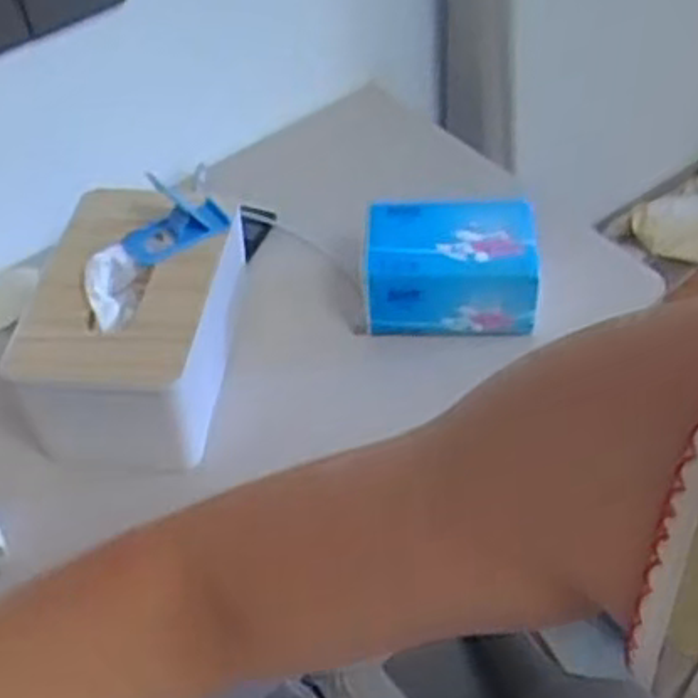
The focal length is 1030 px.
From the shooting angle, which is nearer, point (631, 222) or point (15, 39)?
point (15, 39)

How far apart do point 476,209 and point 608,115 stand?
549mm

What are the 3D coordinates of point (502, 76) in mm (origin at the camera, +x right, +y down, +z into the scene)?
(169, -300, 1150)

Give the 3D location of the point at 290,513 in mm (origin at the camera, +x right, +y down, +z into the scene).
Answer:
(-20, 57, 354)

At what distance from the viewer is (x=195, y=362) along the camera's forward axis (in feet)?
2.336

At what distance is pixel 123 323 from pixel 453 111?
0.523 metres

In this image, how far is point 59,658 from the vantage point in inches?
14.84

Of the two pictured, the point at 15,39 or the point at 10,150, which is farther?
the point at 10,150

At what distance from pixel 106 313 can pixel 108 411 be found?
0.249 feet

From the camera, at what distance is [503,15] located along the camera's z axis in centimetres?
108.9

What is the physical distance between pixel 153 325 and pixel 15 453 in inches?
6.33

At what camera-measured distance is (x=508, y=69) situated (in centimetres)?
115.1

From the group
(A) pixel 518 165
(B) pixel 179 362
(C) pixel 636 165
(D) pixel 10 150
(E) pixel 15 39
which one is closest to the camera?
(B) pixel 179 362

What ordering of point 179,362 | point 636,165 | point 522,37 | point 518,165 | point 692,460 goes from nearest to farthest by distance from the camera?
1. point 692,460
2. point 179,362
3. point 522,37
4. point 518,165
5. point 636,165

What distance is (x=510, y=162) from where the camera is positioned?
1238 millimetres

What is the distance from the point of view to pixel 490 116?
1.173 meters

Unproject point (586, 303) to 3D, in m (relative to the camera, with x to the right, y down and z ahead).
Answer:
(0.241, -0.046, 1.048)

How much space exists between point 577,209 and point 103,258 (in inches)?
30.83

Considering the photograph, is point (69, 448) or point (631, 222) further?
point (631, 222)

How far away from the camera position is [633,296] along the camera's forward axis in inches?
41.44

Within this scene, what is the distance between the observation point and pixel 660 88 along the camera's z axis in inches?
53.17

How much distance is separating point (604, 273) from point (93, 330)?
54.8 cm

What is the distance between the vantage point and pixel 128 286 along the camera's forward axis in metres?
0.796
